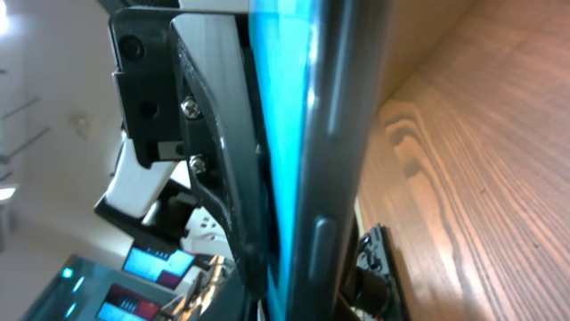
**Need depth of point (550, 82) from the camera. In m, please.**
0.417m.

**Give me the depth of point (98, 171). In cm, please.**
332.2cm.

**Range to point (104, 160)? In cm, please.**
325.8cm.

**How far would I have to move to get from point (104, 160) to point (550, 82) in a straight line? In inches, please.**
146.7in.

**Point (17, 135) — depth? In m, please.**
3.104m.

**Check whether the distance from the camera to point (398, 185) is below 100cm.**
Yes.

